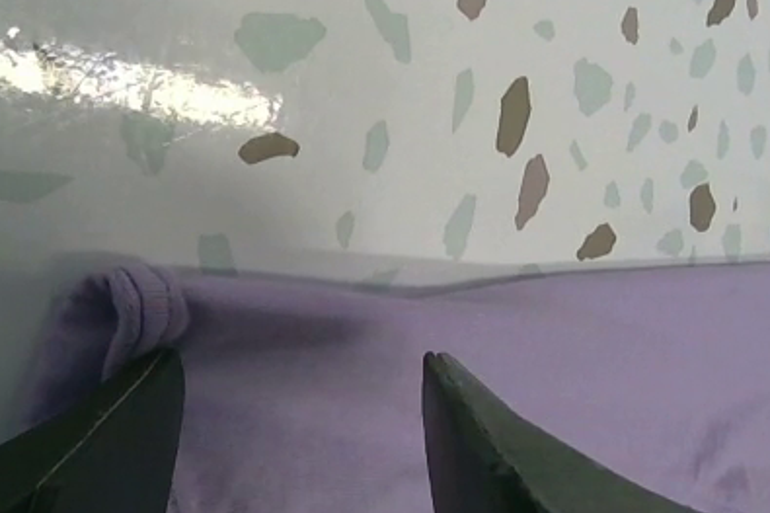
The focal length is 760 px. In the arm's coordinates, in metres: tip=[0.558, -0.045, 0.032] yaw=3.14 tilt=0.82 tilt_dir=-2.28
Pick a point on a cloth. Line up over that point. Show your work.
Cloth: pixel (737, 389)
Going straight down, the gripper lands at: (259, 340)
Gap right in the picture ~ 0.228 m
Gap up in the picture ~ -0.076 m
Picture right, in the arm's axes = (cos(yaw), sin(yaw)) = (cos(3.14), sin(3.14)) = (-1.000, 0.002)
Picture up, in the arm's axes = (-sin(yaw), cos(yaw)) = (-0.002, -1.000)
Move = gap right * picture right + gap up * picture up = 0.228 * (-1.000, 0.002) + (-0.076) * (-0.002, -1.000) = (-0.228, 0.076) m
Goal = tip + move = (0.558, -0.045) + (-0.228, 0.076) = (0.330, 0.031) m
Distance to move = sqrt((-0.228)**2 + 0.076**2) = 0.240 m
Lined up before moving (within 0.02 m)? 0.240 >= 0.02, so no
